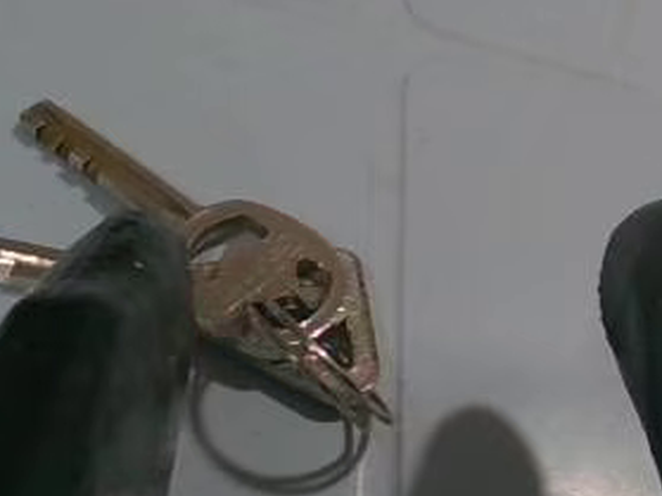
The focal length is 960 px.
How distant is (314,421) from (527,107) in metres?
0.07

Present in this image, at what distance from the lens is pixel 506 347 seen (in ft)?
0.41

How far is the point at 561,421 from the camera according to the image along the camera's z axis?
0.397ft

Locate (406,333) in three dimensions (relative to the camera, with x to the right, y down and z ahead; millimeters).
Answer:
(10, 11, 124)

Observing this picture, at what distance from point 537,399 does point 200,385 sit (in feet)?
0.14

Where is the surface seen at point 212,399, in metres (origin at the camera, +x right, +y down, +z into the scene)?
(-0.014, 0.018, 0.117)

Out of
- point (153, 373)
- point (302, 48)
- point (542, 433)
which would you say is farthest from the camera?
point (302, 48)

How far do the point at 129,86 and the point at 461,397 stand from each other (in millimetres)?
65

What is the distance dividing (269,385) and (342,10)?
0.07 m

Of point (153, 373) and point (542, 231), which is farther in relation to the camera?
point (542, 231)

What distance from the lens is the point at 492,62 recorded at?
15.7 cm

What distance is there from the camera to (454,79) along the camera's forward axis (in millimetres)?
153

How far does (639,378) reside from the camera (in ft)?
0.34

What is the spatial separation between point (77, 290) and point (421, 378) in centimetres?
5.3

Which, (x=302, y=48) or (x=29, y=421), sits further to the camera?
(x=302, y=48)

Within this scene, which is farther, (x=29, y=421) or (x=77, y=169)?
(x=77, y=169)

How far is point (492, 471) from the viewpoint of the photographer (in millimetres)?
116

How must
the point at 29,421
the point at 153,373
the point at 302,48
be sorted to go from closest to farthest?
the point at 29,421 < the point at 153,373 < the point at 302,48

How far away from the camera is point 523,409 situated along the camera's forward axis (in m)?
0.12

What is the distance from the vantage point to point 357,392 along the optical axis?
0.389 ft

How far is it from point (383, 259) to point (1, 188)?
52 mm

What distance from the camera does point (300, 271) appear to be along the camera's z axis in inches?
4.94

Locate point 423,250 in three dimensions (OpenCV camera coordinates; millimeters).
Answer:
(13, 0, 132)
